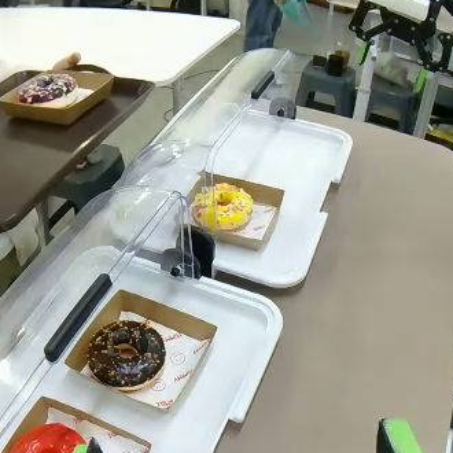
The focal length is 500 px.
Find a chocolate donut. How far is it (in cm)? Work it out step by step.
Position in the image: (125, 352)
Endpoints: (91, 343), (163, 367)
Span in the image = √((163 - 91)² + (367 - 343)²) = 76 px
Physical span ≈ 9.1 cm
Distance = focal length × physical span / span in the image = 500 × 9.1 / 76 = 59.9 cm
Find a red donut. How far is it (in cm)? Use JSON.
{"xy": [50, 441], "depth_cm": 49.5}
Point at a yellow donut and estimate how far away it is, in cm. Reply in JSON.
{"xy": [223, 206], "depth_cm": 75.3}
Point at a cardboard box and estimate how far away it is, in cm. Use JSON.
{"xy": [98, 83], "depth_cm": 64.4}
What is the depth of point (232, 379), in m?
0.58
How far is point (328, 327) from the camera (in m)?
0.65
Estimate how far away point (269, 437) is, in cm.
54.4
